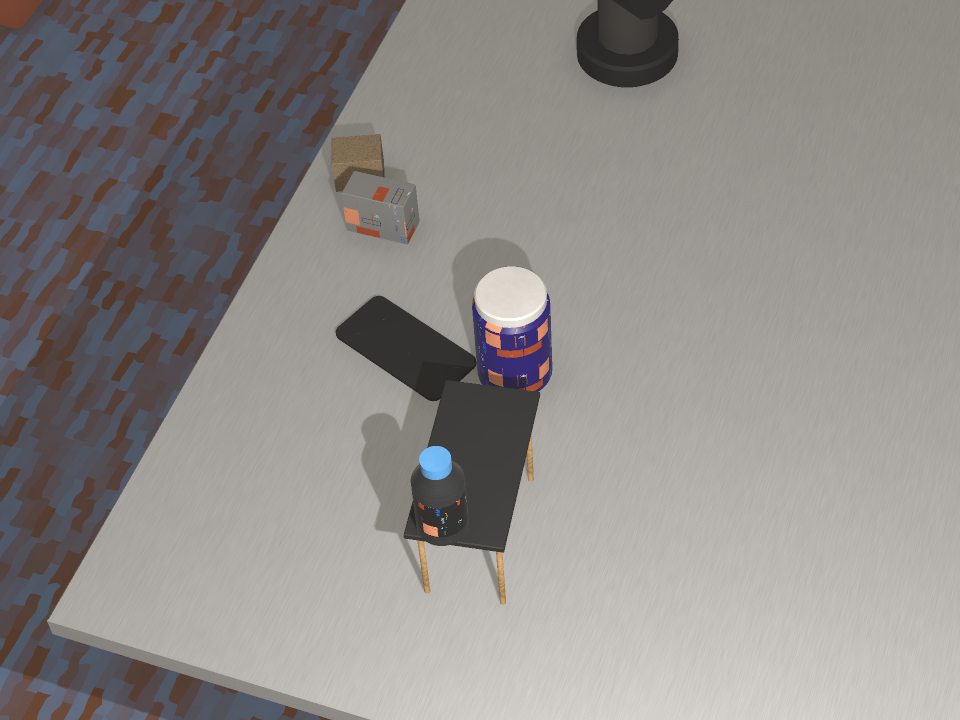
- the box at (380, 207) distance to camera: 7 ft.
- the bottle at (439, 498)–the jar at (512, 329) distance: 1 ft.
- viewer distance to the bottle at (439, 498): 6 ft.
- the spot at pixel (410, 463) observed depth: 7 ft.
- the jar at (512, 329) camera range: 7 ft.
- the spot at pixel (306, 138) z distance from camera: 11 ft.
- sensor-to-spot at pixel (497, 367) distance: 7 ft.
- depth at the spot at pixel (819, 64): 8 ft.
